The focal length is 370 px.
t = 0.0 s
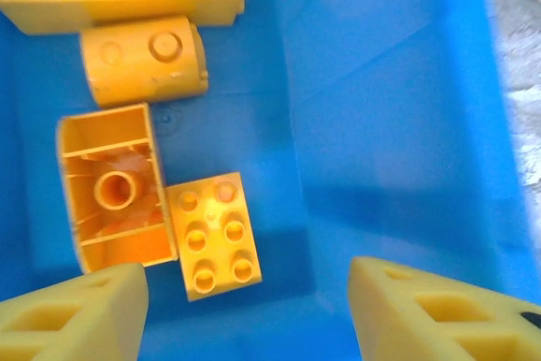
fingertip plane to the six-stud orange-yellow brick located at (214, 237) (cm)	4.9
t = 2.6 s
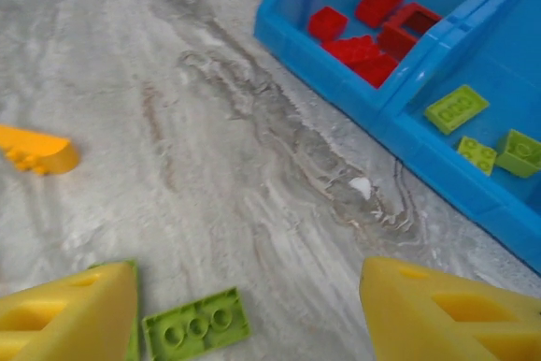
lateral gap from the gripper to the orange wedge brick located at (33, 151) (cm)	left 16.0
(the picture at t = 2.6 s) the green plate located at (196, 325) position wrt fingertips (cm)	left 3.1; down 13.8; forward 9.2
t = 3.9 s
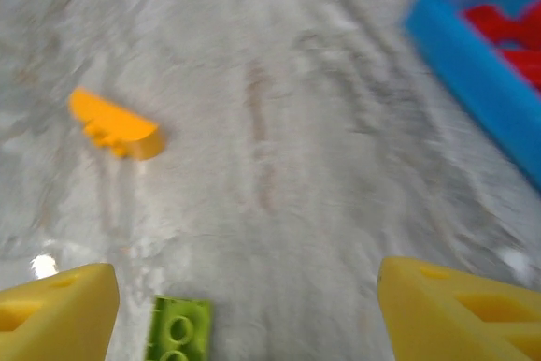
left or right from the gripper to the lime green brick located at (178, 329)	left
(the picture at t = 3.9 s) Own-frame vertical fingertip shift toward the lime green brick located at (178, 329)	down
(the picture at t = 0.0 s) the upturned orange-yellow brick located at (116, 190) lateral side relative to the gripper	left
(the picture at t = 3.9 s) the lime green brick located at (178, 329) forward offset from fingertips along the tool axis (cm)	6.2
